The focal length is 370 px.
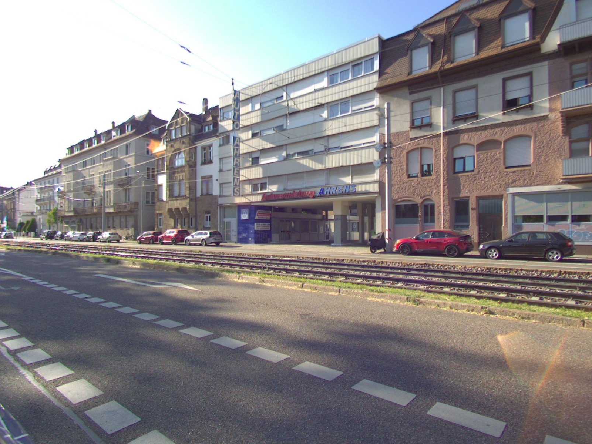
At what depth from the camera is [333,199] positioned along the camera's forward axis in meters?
30.7

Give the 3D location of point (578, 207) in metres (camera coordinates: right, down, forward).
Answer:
(15.43, -0.79, 20.71)

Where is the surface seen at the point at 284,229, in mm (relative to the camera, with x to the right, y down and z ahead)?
(-1283, 811, 40854)

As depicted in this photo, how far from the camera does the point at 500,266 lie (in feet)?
48.5

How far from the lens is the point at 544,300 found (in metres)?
8.36

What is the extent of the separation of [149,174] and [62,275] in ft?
158

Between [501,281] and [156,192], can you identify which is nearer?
[501,281]

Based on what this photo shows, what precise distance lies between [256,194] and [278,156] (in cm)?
449

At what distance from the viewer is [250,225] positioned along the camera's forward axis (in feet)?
124

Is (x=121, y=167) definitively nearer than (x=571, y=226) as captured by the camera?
No

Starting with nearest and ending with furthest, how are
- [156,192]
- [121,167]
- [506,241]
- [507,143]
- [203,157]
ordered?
1. [506,241]
2. [507,143]
3. [203,157]
4. [156,192]
5. [121,167]

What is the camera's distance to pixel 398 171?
2743 cm

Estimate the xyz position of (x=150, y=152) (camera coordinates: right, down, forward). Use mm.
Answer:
(-22618, -10454, 56337)

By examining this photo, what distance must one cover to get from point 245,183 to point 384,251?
56.8 ft

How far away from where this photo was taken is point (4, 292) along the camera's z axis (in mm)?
8355

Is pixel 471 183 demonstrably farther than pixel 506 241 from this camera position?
Yes

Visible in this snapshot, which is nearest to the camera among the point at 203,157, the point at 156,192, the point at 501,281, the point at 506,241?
the point at 501,281

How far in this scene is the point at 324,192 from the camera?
31.3 meters

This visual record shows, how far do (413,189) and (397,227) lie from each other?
2967 mm

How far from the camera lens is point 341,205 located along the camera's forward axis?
1284 inches

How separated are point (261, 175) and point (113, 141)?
117ft

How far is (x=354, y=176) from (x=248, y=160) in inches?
508

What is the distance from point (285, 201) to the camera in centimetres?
3418
